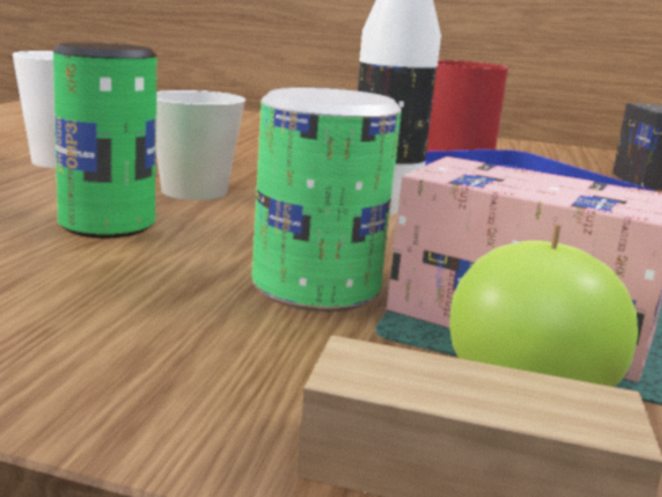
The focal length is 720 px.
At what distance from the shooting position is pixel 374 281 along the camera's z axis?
1.295ft

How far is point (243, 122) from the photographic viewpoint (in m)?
0.936

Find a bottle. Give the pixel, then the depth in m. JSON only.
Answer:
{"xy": [405, 38], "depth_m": 0.535}

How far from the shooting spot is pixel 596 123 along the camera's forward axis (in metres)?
2.575

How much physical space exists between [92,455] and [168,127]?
0.340m

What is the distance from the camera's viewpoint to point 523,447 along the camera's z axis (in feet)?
0.759

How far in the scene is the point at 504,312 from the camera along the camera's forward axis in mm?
281

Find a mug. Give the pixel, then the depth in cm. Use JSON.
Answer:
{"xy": [466, 106], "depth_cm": 76.0}

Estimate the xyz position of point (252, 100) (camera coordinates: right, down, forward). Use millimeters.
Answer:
(-322, -603, 2912)

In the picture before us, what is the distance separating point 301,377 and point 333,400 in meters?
0.080

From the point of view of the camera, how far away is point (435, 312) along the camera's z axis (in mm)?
379

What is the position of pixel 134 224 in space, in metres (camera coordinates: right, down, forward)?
(-0.130, -0.016, 0.470)

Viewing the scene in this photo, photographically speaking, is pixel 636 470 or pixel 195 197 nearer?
pixel 636 470

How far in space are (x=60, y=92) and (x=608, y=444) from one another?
0.365 metres

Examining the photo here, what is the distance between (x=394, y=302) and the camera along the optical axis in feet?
1.277

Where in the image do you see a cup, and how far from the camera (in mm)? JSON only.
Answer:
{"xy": [196, 142], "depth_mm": 548}

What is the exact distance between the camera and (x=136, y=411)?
0.923 feet

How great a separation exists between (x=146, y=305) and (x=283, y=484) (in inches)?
6.19

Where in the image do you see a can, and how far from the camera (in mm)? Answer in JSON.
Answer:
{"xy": [324, 197], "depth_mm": 362}

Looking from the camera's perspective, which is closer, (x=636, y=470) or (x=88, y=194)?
(x=636, y=470)
